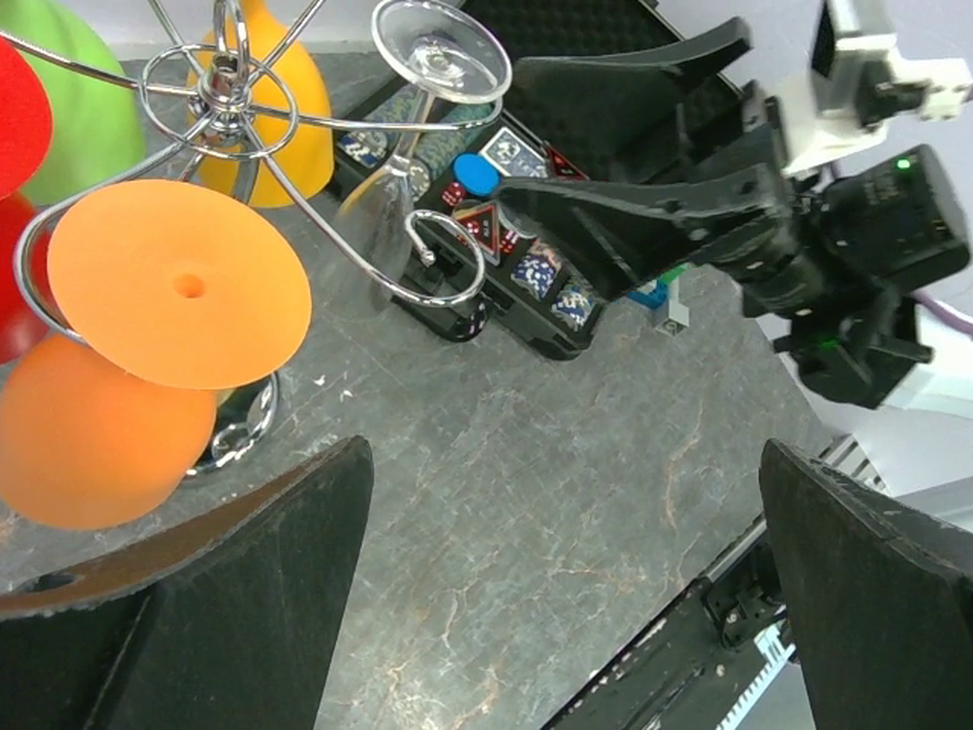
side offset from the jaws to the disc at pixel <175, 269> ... left: 12.6 cm
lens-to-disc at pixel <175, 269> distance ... 20.9 cm
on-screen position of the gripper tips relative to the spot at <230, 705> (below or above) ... above
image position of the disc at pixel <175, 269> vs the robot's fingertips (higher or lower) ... higher
